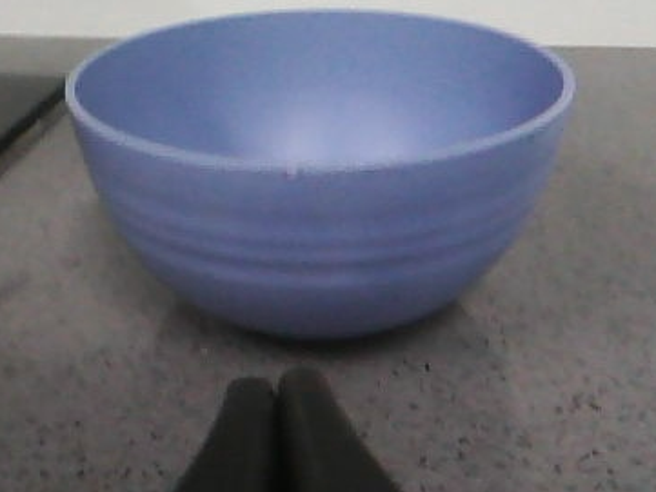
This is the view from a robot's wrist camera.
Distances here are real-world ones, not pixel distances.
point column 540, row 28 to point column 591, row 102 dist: 132 mm
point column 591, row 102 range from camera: 458 mm
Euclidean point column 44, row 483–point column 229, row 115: 166 mm
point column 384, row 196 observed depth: 207 mm
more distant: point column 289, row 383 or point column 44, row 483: Point column 44, row 483
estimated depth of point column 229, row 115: 339 mm
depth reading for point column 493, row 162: 213 mm
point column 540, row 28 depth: 572 mm
